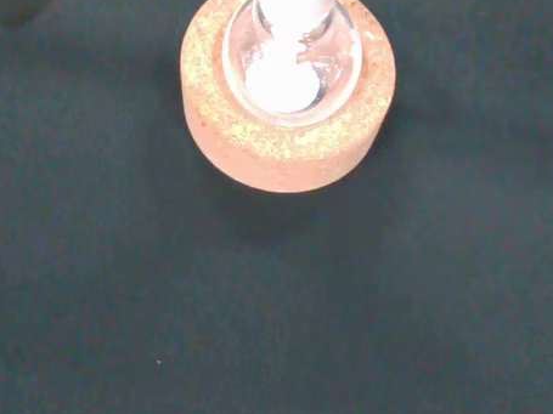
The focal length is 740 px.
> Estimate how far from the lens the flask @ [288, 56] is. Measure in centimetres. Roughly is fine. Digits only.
25
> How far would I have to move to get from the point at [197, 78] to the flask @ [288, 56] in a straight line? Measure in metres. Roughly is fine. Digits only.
0.03
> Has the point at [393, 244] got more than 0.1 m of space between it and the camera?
Yes.
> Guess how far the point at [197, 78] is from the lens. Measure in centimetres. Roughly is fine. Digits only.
27
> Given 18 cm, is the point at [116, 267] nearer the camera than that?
No.
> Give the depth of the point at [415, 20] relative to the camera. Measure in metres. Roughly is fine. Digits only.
0.32
